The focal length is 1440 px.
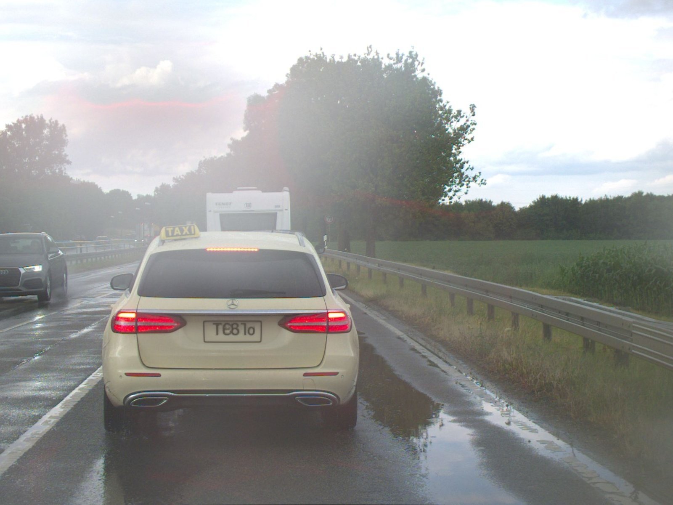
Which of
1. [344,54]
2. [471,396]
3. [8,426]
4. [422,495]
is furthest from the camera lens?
[344,54]

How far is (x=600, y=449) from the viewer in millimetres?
9926

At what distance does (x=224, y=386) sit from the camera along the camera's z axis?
942cm

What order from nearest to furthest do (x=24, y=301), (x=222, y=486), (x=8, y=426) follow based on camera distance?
(x=222, y=486), (x=8, y=426), (x=24, y=301)

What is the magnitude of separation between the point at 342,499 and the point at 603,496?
4.82 feet

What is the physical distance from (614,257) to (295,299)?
122 feet

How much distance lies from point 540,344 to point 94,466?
8.22 m

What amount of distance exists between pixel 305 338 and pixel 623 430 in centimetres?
250

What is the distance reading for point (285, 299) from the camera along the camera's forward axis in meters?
9.54

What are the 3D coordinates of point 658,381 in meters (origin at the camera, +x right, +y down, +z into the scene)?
(2.74, 1.08, 12.30)

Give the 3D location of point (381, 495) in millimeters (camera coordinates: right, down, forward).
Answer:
(259, 1392, 8345)

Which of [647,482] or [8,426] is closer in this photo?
[647,482]

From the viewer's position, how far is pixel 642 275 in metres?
41.4

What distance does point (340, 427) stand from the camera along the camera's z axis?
403 inches

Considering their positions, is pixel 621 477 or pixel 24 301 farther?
pixel 24 301

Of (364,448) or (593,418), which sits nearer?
(364,448)

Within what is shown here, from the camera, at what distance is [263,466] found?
9395 mm

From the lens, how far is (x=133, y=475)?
9535 mm

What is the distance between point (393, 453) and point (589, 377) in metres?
3.67

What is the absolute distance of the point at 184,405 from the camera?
940cm

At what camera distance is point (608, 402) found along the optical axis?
11.0m

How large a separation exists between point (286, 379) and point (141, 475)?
3.68 feet

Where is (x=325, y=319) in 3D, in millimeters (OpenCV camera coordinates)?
(-71, 437, 9511)
